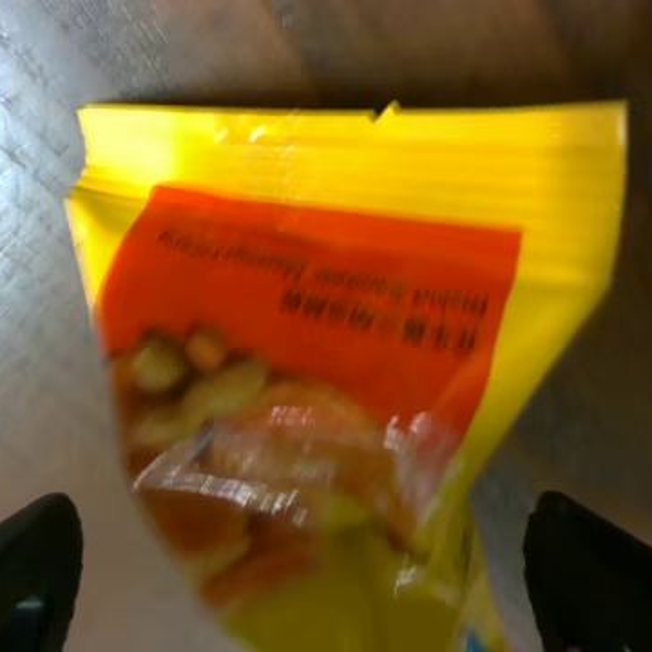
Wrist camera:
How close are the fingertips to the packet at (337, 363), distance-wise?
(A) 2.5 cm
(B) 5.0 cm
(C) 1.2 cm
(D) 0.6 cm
(B)
